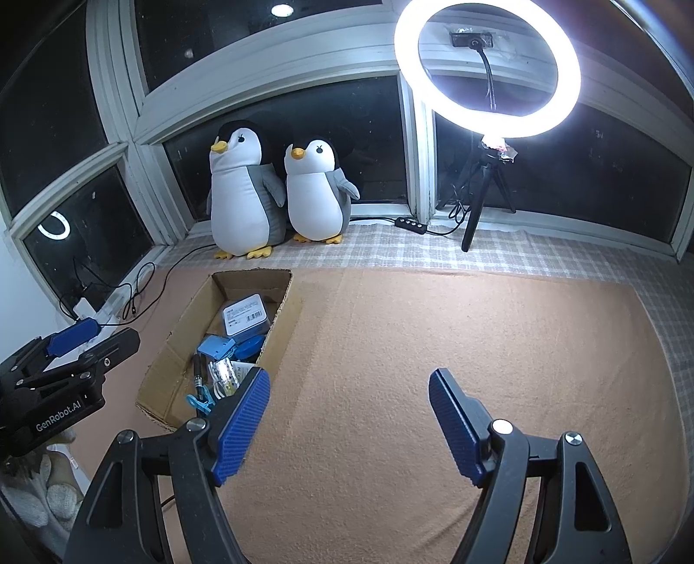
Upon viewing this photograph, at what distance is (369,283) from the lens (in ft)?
1.40

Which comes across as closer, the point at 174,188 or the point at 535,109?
the point at 535,109

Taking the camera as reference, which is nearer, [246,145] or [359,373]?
[359,373]

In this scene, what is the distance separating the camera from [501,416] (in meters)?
0.24

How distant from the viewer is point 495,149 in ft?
1.12

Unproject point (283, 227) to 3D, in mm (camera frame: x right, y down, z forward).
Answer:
(-139, -157, 546)

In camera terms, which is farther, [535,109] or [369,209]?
[369,209]

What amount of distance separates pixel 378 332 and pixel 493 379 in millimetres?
163

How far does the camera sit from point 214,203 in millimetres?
497

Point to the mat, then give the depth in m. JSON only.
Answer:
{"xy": [434, 347], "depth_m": 0.325}

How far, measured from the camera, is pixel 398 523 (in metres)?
0.19

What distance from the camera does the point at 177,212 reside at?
651 millimetres

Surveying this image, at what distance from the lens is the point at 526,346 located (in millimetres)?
296

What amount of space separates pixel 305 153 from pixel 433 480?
508mm

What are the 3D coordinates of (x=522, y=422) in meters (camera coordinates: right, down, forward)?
(0.194, 0.136, 0.231)

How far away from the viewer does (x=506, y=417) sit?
0.792 feet

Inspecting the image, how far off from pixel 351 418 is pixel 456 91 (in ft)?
1.51

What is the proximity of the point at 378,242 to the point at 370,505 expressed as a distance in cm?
43.7
